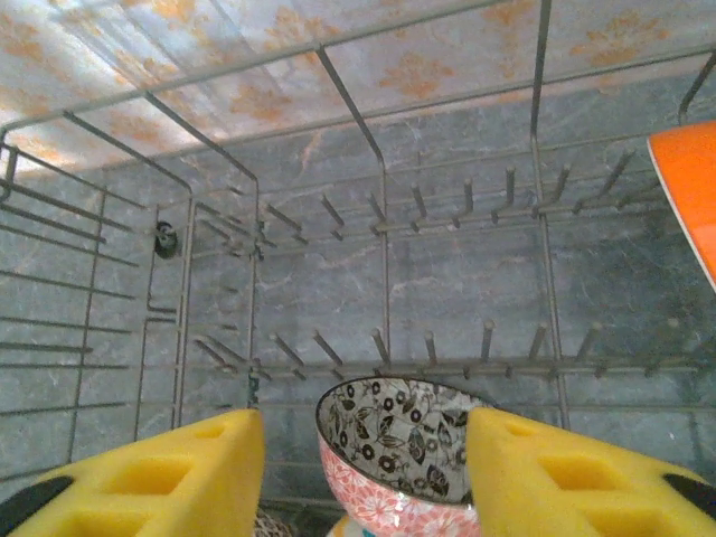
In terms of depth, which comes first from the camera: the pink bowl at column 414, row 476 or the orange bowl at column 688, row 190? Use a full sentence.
The nearer to the camera, of the pink bowl at column 414, row 476 and the orange bowl at column 688, row 190, is the orange bowl.

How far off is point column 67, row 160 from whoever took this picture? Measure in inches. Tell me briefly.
Point column 67, row 160 is at a depth of 19.9 inches.

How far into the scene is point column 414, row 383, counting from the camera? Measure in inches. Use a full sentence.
Point column 414, row 383 appears at a camera distance of 11.0 inches.

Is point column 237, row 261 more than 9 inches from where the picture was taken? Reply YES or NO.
YES

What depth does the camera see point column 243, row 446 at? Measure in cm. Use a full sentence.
From the lens, point column 243, row 446 is about 7.9 centimetres away.

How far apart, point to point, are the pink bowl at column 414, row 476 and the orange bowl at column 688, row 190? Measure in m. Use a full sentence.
The actual distance between the pink bowl at column 414, row 476 and the orange bowl at column 688, row 190 is close to 0.194 metres.

